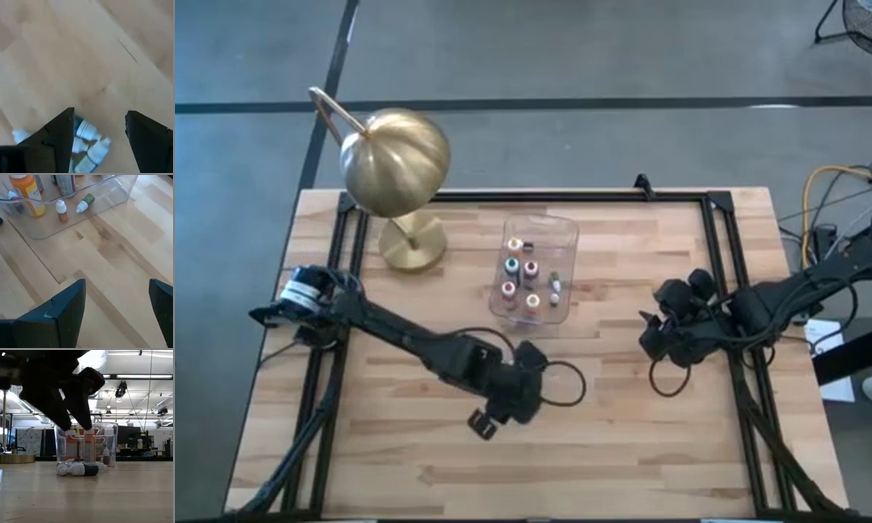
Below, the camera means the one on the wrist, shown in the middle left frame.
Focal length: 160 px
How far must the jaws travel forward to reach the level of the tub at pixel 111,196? 26.9 centimetres.
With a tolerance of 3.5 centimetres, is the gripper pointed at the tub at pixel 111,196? No.
